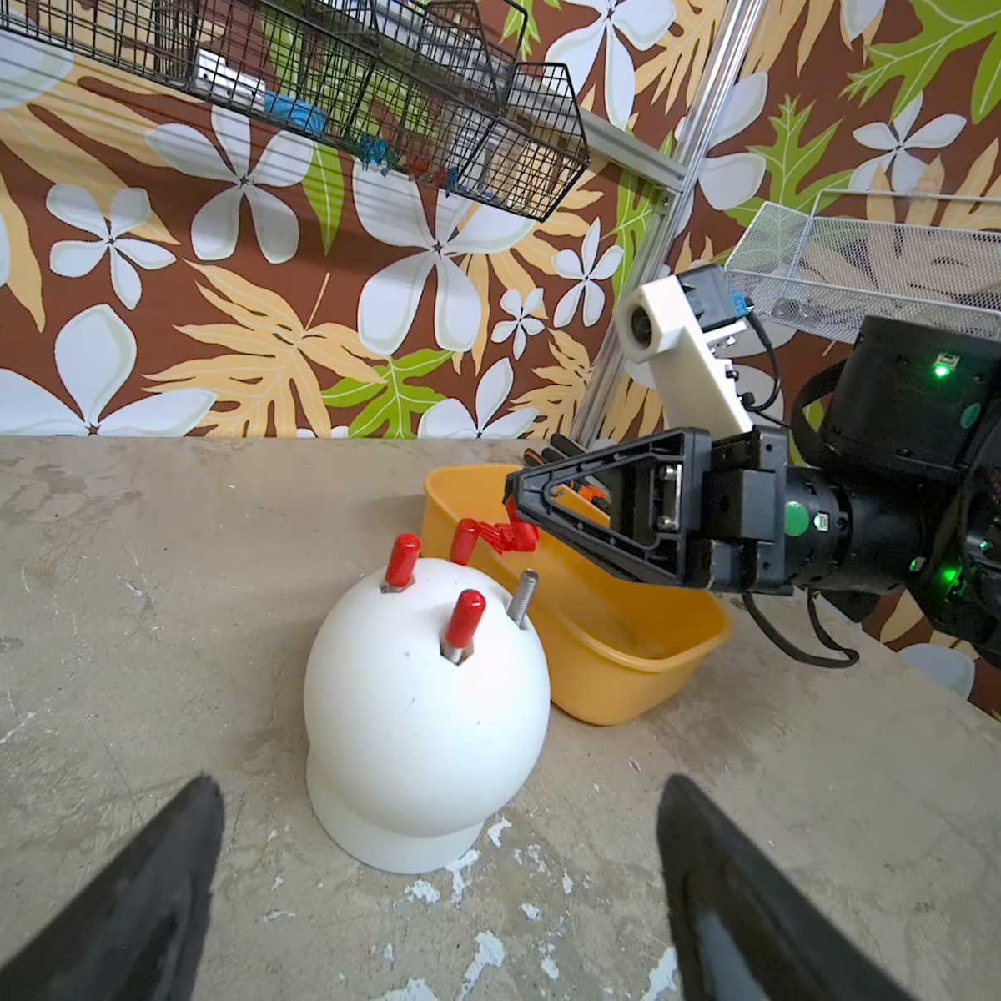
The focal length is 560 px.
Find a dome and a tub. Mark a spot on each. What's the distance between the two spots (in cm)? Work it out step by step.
Dome: pixel (424, 720), depth: about 21.9 cm
Tub: pixel (630, 676), depth: about 33.9 cm
Difference in the image plane: about 12.1 cm
Depth difference = 33.9 - 21.9 = 12.0 cm
Distance = sqrt(difference in the image plane^2 + depth difference^2) = sqrt(12.1^2 + 12.0^2) = 17.0 cm
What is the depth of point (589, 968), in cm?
24.7
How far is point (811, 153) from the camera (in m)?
0.703
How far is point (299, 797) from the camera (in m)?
0.277
